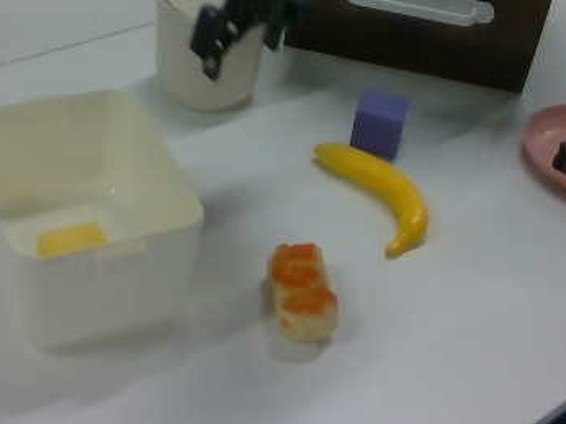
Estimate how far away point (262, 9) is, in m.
1.059
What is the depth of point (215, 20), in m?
1.014
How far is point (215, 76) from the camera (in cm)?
108.7
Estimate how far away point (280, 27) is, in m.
1.118
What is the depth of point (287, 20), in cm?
111.0
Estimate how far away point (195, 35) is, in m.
1.042
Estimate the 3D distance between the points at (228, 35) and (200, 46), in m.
0.032
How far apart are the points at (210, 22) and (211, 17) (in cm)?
0.6
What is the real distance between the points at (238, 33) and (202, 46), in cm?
4.0
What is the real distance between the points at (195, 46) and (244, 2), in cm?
7.2
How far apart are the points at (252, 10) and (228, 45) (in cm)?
4.6
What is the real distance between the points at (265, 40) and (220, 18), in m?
0.146
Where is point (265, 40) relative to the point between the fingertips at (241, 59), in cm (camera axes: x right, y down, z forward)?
2.9, -2.3, 2.3
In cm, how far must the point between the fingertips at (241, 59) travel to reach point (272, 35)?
4.6
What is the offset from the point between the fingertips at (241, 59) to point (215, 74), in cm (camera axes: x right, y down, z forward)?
-2.9, 1.7, -3.8
